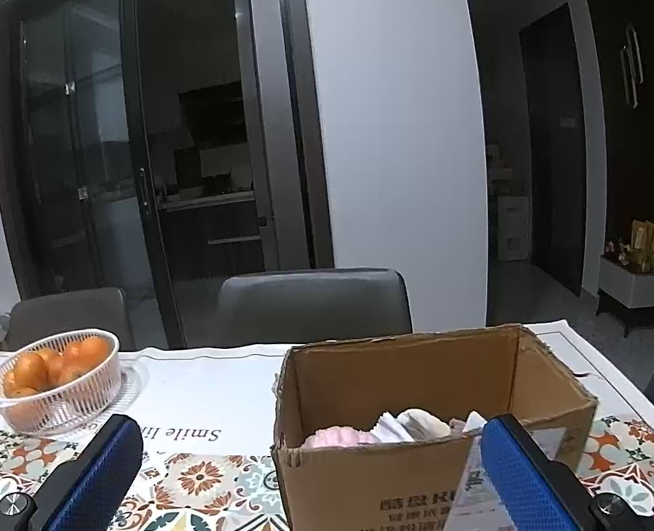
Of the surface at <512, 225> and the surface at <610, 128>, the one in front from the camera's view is the surface at <610, 128>.
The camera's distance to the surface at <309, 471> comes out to 0.24 metres.
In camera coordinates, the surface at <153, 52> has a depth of 3.24 metres.
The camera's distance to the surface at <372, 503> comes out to 0.25 metres.
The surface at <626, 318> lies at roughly 1.98 metres from the camera.
